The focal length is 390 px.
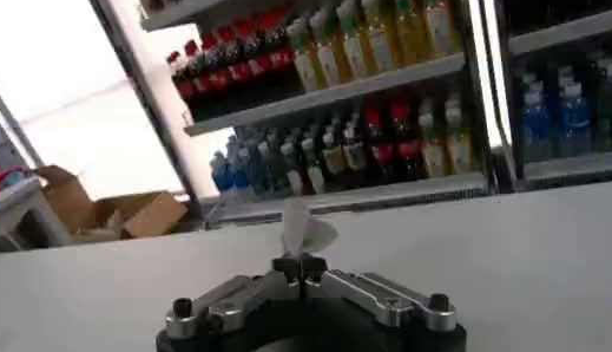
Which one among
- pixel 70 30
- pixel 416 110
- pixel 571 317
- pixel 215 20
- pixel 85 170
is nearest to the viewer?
pixel 571 317

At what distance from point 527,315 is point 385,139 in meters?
0.923

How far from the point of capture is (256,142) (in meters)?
1.342

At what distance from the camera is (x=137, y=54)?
6.620 feet

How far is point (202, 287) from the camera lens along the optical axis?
0.353 m

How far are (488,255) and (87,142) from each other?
2668 mm

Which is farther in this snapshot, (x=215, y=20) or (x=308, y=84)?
(x=215, y=20)

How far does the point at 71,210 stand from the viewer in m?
2.515

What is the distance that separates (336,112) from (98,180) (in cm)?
198.1

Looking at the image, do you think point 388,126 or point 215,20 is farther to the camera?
point 215,20

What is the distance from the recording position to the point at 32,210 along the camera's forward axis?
116.9cm

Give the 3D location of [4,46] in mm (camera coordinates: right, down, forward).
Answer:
(-1820, -778, 2260)

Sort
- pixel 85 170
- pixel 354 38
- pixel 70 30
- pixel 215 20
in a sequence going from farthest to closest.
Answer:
pixel 85 170 > pixel 70 30 > pixel 215 20 > pixel 354 38

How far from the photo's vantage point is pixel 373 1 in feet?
3.257

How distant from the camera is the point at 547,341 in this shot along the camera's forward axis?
0.685 ft

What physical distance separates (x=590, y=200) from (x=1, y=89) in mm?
3129

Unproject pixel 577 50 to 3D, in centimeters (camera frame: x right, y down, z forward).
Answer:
(70.7, -32.7, 104.7)

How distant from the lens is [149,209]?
83.83 inches

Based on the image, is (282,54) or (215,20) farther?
(215,20)

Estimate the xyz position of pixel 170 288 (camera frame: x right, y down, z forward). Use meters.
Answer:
(-0.131, 0.109, 0.369)

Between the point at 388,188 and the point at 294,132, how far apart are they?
36.9cm

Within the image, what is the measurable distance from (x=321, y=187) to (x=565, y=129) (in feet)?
2.192

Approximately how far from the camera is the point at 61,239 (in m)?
1.220
